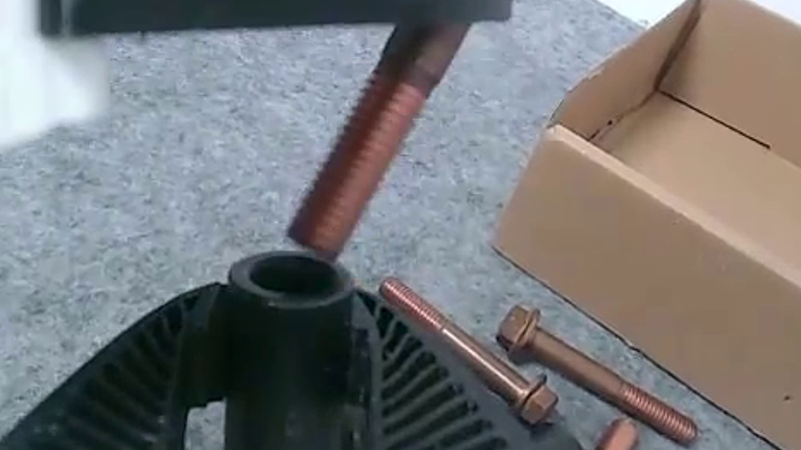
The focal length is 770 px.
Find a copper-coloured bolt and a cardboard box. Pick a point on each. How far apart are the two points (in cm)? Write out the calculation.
Copper-coloured bolt: pixel (519, 335), depth ≈ 28.2 cm
Cardboard box: pixel (688, 206), depth ≈ 26.4 cm
Difference across the image ≈ 7.1 cm
Depth difference = 28.2 - 26.4 = 1.8 cm
Distance = sqrt(difference across the image^2 + depth difference^2) = sqrt(7.1^2 + 1.8^2) = 7.3 cm
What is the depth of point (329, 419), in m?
0.13
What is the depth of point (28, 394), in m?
0.25
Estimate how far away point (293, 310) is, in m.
0.12
